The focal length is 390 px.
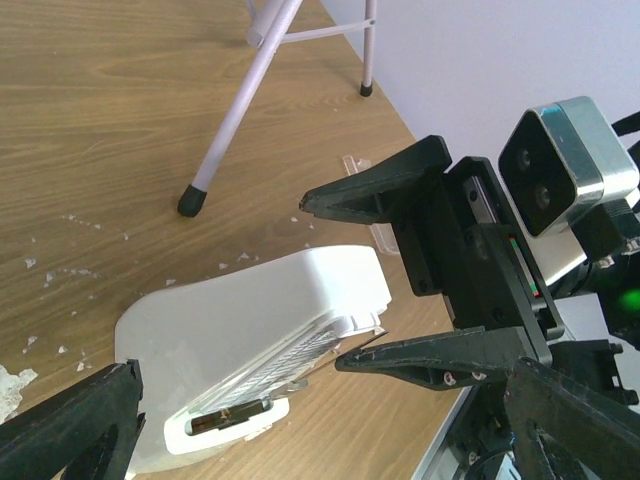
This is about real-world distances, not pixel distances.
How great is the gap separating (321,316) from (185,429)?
0.126 metres

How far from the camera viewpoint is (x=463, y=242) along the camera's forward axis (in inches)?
7.80

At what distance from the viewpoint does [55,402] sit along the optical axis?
71 mm

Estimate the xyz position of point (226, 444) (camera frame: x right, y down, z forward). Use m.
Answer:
(-0.057, 0.125, 0.242)

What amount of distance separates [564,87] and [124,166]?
583mm

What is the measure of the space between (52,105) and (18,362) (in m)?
0.206

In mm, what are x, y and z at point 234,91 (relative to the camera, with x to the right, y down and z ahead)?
(-98, -177, 454)

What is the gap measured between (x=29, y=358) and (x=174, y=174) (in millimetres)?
185

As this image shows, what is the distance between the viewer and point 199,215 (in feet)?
1.163

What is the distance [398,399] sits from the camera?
0.398m

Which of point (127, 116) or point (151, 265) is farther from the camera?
point (127, 116)

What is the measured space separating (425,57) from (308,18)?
0.672 ft

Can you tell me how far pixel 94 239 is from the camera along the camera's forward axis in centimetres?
29.2

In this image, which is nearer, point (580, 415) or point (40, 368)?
point (580, 415)

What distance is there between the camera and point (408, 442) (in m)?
0.382

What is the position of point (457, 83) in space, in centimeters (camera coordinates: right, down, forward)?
(22.7, -26.3, 63.7)

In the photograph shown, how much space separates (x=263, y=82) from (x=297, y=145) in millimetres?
96

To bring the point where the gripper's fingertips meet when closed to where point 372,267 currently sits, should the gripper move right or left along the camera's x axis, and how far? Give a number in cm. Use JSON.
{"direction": "right", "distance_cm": 2.1}

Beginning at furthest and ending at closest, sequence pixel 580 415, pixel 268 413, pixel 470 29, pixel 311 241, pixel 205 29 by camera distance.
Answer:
pixel 470 29, pixel 205 29, pixel 311 241, pixel 268 413, pixel 580 415

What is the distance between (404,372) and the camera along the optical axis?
7.26 inches

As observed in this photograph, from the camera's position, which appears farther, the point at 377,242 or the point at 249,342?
the point at 377,242

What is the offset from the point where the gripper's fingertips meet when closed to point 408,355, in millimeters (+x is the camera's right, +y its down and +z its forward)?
(36, 12, 66)

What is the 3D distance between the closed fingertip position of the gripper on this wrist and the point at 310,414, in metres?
0.263

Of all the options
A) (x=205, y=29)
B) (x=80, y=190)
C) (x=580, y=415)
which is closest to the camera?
(x=580, y=415)

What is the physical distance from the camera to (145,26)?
1.366 feet

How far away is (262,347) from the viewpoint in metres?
0.154

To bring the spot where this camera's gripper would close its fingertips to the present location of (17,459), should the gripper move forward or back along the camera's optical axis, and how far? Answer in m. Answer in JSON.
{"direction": "back", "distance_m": 0.037}
